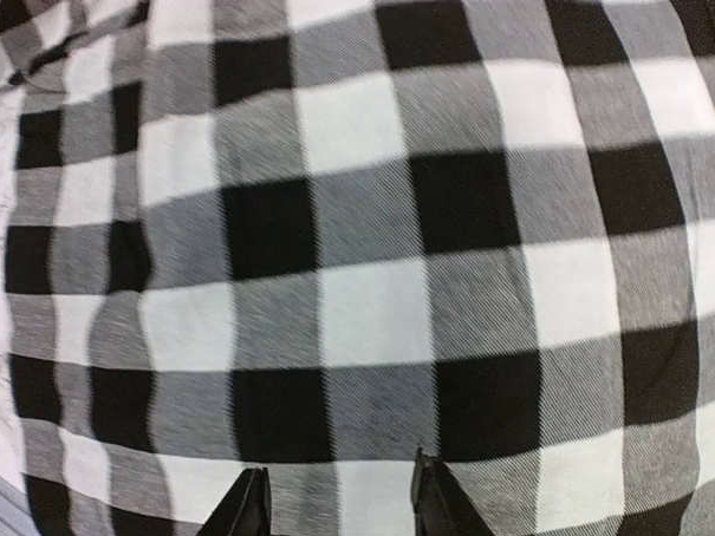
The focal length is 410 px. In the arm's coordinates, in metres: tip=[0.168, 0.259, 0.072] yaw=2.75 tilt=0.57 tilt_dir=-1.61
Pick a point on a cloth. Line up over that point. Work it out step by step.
Cloth: at (325, 239)
Spot straight below the gripper: (361, 426)
Gap right in the image ≈ -0.013 m
Gap up in the image ≈ 0.071 m
Image right, in the arm's axes = (cos(yaw), sin(yaw)) = (cos(2.75), sin(2.75)) = (-0.924, 0.382)
Image up, in the arm's axes = (-sin(yaw), cos(yaw)) = (-0.382, -0.924)
Move = gap right × image right + gap up × image up = -0.013 × (-0.924, 0.382) + 0.071 × (-0.382, -0.924) = (-0.015, -0.071) m
New position = tip + move = (0.168, 0.259) + (-0.015, -0.071) = (0.153, 0.188) m
Length of the move = √((-0.015)² + (-0.071)²) = 0.073 m
Lined up to begin with (within 0.02 m)? 0.073 ≥ 0.02, so no
